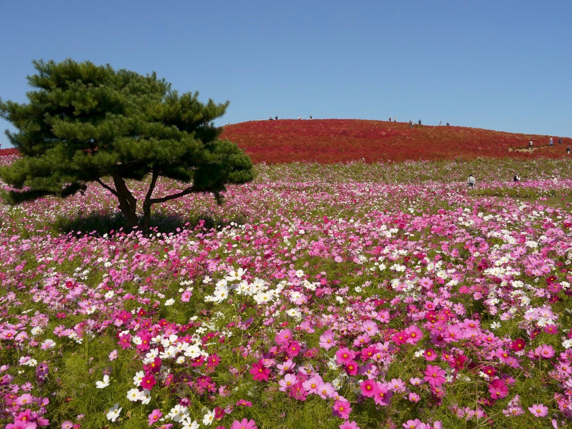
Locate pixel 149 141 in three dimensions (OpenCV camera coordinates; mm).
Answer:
(-3184, -1709, 7712)

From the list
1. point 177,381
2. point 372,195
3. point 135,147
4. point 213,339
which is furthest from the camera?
point 372,195

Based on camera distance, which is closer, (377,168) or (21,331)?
(21,331)

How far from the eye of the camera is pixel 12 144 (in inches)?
315

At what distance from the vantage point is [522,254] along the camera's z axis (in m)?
4.21

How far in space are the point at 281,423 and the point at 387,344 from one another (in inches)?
34.0

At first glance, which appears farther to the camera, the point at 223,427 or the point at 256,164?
the point at 256,164

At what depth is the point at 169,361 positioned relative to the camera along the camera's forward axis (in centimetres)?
247

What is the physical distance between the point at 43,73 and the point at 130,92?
6.91 feet

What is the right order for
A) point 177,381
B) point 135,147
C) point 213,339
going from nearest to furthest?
point 177,381
point 213,339
point 135,147

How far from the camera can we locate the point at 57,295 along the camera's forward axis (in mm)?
3705

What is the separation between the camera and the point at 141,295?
13.4 feet

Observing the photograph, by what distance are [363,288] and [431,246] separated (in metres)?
1.90

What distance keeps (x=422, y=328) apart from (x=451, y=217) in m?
5.00

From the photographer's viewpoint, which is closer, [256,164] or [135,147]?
[135,147]

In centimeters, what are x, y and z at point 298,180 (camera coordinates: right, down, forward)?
(81, -220, 2129)

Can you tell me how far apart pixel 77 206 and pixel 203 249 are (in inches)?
352

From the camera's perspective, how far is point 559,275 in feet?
13.7

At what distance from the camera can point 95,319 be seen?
312 centimetres

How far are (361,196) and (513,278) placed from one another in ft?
32.4

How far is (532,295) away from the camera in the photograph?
3369mm

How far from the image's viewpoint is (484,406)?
2299 mm

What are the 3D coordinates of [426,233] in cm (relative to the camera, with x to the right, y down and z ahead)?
(284, 39, 667)
